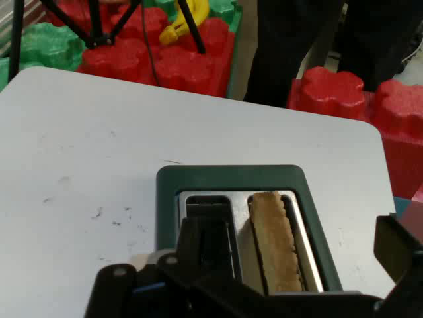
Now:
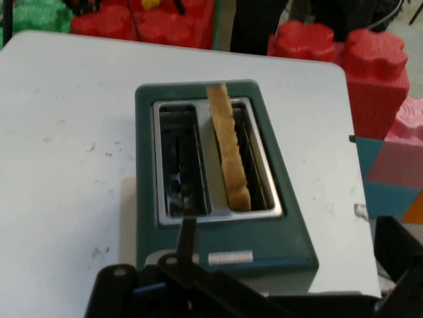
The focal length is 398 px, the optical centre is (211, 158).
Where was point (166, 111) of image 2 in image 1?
[194, 203]
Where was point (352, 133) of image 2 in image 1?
[394, 209]
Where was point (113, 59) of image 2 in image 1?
[127, 104]
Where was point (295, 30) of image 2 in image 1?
[321, 77]
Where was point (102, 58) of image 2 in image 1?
[115, 103]
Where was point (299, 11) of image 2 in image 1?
[320, 50]
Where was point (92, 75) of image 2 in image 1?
[103, 123]
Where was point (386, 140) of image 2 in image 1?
[413, 199]
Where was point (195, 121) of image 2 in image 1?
[228, 217]
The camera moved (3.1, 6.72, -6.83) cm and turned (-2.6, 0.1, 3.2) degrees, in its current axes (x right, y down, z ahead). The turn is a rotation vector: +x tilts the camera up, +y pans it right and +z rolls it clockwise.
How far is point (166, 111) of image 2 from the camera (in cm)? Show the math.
Match in image 1: (194, 203)
Lens distortion: small
With the camera's turn undone = (194, 203) rotated by (2.6, -0.1, -3.2) degrees = (195, 186)
Shift in y = 186 − 111 = 75 px
Pixels from centre = 186 − 158 = 28 px
Depth = (focal length × move down − pixels from centre × move ahead) ÷ shift = (398 × 6.72 − 28 × (-6.83)) ÷ 75 = (2674.56 − (-191.24)) ÷ 75 = 2865.8 ÷ 75 = 38.2 cm
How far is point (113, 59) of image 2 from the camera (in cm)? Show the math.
Match in image 1: (127, 104)
Lens distortion: small
With the camera's turn undone = (127, 104) rotated by (2.6, -0.1, -3.2) degrees = (122, 90)
Shift in y = 90 − 59 = 31 px
Pixels from centre = 90 − 158 = -68 px
Depth = (focal length × move down − pixels from centre × move ahead) ÷ shift = (398 × 6.72 − (-68) × (-6.83)) ÷ 31 = (2674.56 − 464.44) ÷ 31 = 2210.12 ÷ 31 = 71.3 cm
